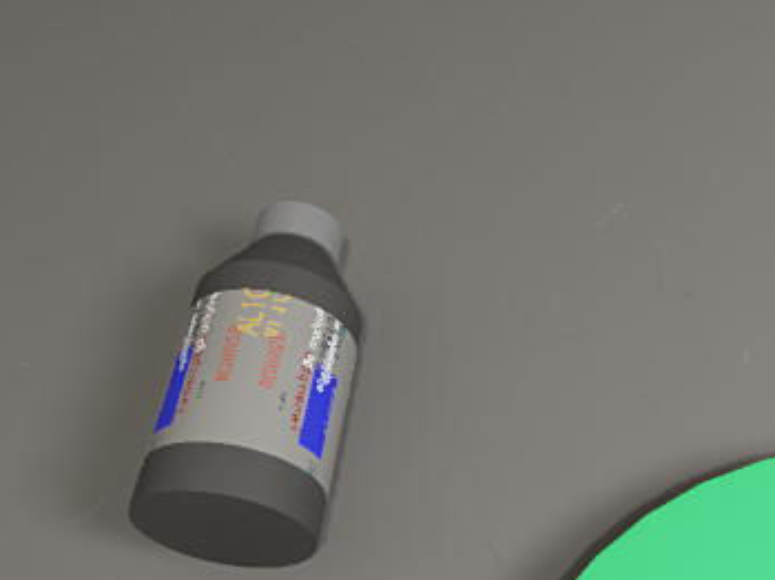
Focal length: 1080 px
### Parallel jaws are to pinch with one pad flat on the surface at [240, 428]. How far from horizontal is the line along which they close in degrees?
69 degrees.

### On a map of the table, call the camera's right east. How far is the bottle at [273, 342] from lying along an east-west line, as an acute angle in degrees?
81 degrees.

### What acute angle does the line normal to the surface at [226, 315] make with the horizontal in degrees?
83 degrees.

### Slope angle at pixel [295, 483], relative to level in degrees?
62 degrees.

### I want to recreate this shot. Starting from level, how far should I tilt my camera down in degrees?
51 degrees.

